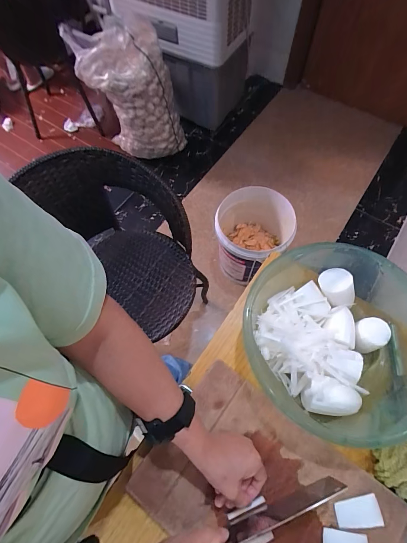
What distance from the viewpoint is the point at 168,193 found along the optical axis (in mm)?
913

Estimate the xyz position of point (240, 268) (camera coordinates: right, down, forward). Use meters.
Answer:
(0.153, -0.013, 1.210)

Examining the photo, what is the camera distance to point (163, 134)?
1513mm

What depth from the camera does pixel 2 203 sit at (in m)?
0.205

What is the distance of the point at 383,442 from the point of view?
1.277ft

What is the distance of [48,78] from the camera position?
190.2cm

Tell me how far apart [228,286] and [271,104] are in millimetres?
1049

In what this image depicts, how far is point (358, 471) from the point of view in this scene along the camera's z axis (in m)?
0.443

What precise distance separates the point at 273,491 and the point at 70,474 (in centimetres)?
30.0

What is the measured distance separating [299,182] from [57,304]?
156.1cm

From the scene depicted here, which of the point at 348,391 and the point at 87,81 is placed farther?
the point at 87,81

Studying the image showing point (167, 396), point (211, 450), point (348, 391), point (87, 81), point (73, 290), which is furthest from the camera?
point (87, 81)

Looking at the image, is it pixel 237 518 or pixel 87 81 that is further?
pixel 87 81

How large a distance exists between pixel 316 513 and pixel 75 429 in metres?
0.361

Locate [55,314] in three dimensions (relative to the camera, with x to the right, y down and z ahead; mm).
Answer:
(-128, 38, 254)

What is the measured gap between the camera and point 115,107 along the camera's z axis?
4.568ft

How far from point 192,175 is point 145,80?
539 millimetres

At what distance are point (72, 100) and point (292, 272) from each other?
200.8 cm

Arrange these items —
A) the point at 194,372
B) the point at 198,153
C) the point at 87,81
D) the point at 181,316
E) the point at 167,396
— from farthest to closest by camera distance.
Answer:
the point at 198,153 → the point at 87,81 → the point at 181,316 → the point at 194,372 → the point at 167,396

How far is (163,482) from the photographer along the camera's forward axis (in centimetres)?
44.9

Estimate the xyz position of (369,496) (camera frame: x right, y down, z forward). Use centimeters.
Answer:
(24.0, 32.4, 42.3)

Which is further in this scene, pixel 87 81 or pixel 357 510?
pixel 87 81

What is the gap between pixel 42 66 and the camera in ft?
6.044
